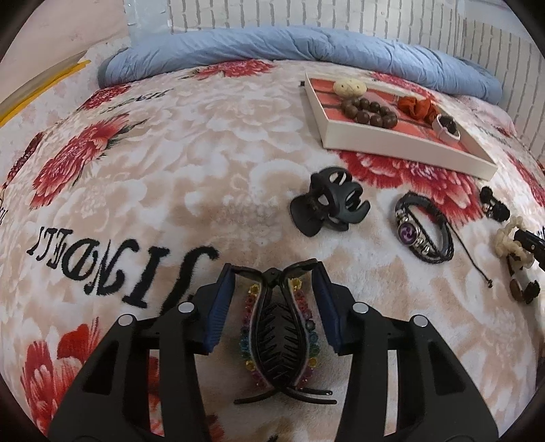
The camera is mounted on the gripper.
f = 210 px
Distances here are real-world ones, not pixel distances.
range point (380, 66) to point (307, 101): 57.8 cm
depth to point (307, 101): 31.2 cm
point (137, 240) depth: 14.1 cm
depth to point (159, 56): 55.2 cm
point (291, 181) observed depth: 18.4 cm
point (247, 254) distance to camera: 13.9 cm
